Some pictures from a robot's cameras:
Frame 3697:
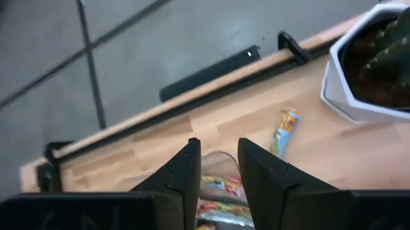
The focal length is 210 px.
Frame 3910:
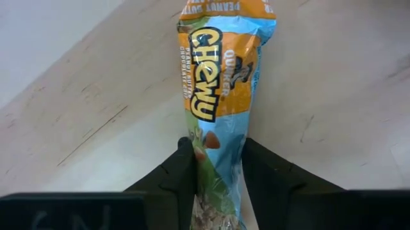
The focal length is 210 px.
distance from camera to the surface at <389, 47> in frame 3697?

around 242 mm

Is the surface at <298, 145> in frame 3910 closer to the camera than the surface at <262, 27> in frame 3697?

yes

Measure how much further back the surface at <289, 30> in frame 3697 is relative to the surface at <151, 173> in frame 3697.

around 722 mm

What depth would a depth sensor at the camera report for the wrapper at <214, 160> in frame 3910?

around 86 mm

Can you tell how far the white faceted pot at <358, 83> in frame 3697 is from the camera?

around 290 mm

